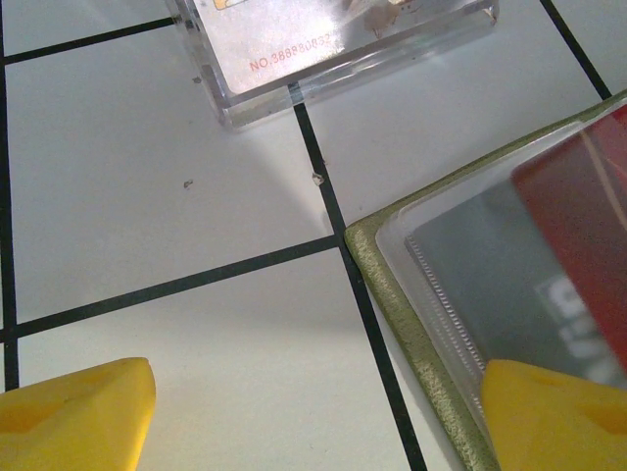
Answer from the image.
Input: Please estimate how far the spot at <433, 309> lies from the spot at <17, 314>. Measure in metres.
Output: Around 0.118m, point to point.
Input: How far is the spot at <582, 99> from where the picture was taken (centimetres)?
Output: Roughly 12.8cm from the viewpoint.
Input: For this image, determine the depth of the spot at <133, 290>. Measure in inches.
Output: About 4.4in.
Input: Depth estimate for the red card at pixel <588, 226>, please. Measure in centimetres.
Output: That's 10.5cm.
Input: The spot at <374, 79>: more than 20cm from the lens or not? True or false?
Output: false
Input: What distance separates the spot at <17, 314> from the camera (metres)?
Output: It's roughly 0.111m from the lens.
